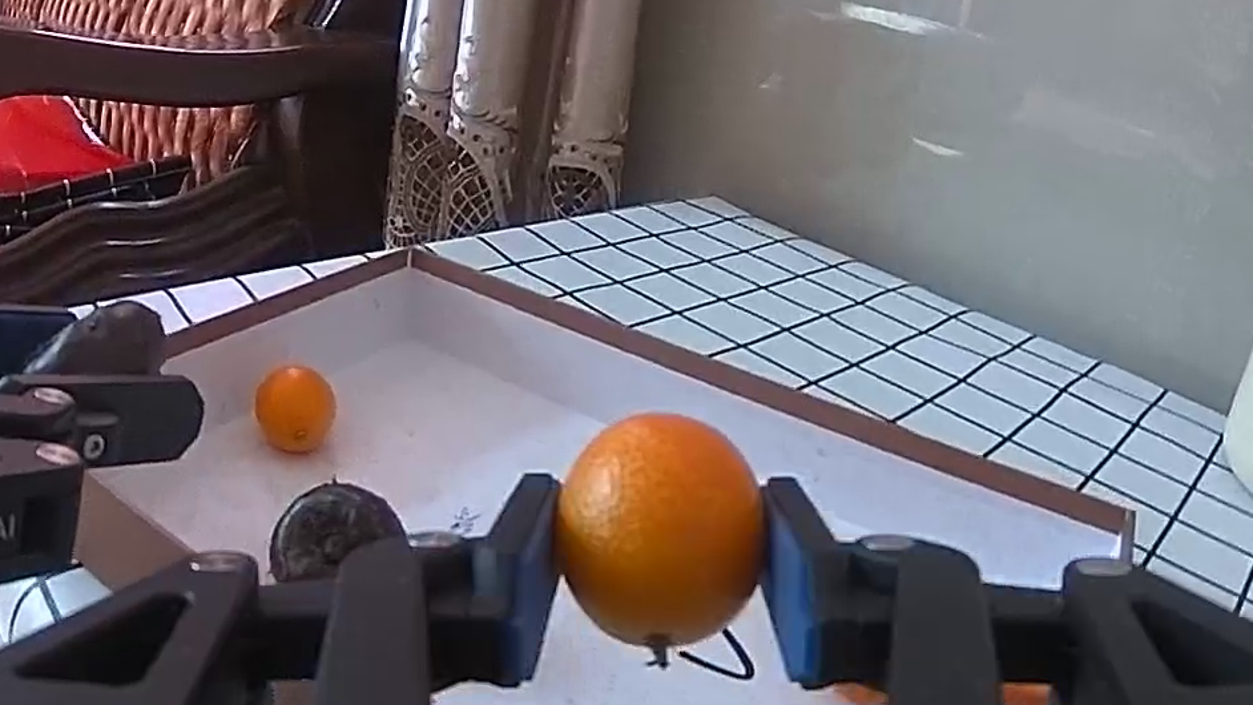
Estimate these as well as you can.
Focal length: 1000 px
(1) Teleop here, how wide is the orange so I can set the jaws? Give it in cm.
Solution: About 3.0 cm, judging by the image.
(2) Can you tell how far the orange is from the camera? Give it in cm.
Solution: Somewhere near 12.4 cm.
